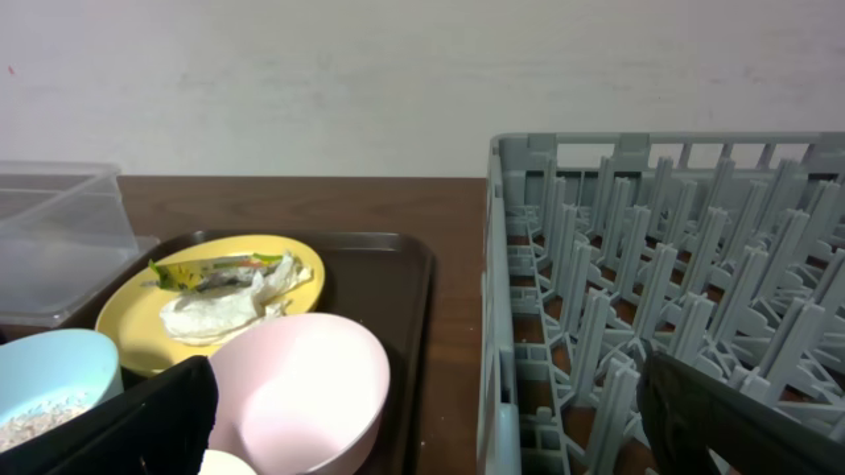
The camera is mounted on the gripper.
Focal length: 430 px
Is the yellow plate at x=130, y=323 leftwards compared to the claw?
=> yes
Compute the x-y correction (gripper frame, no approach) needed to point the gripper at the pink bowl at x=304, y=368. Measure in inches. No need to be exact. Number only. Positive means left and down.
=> (+3, +5)
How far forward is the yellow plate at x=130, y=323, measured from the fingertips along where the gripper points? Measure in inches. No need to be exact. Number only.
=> 9
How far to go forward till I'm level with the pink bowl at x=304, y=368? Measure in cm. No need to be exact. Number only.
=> 16
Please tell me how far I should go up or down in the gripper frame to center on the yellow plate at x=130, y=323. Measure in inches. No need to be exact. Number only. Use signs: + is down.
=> +6
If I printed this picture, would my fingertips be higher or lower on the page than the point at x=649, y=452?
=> higher
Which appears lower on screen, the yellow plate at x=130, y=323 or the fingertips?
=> the fingertips
